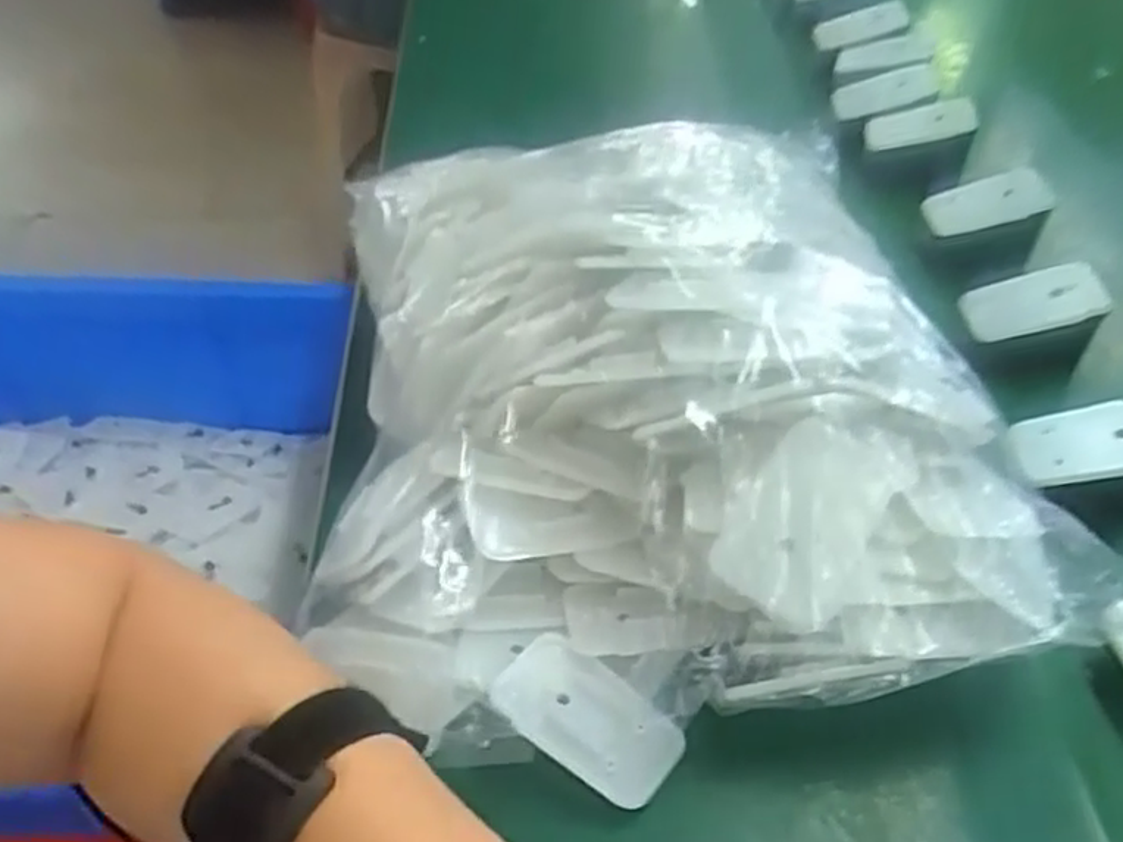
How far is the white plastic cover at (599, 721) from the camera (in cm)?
35.7
